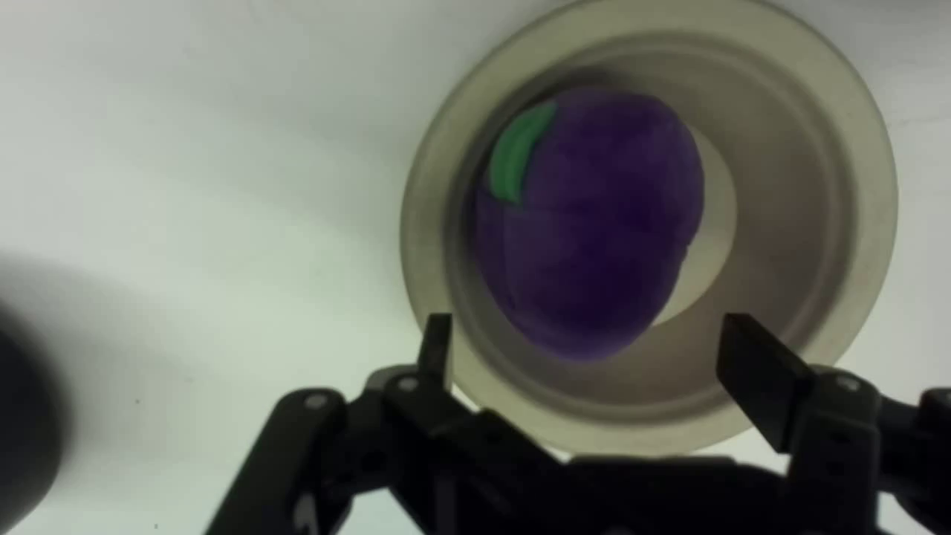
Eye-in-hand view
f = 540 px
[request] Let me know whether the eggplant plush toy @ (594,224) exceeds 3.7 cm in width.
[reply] yep
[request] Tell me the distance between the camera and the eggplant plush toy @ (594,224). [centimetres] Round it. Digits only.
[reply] 13
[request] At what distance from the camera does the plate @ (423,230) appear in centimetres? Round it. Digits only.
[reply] 18
